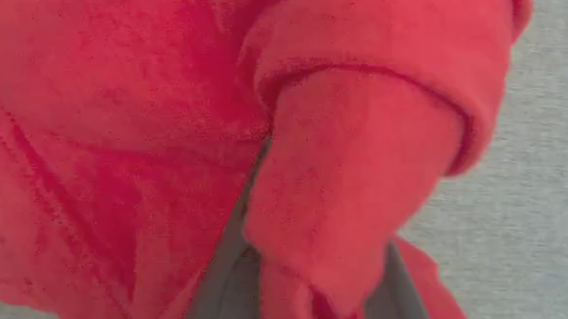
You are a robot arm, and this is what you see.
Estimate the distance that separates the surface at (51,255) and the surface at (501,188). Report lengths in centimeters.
15.0
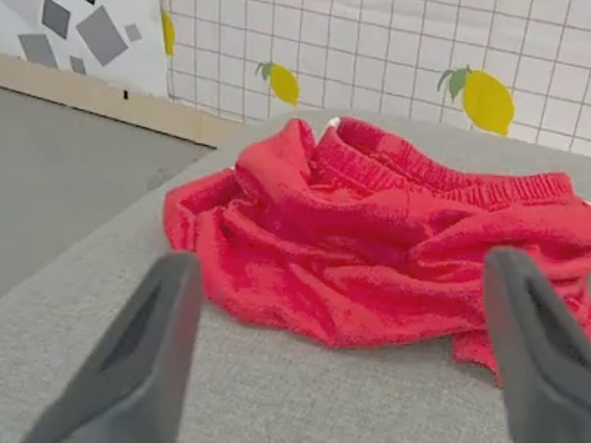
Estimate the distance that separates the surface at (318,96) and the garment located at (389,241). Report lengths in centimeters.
86.7
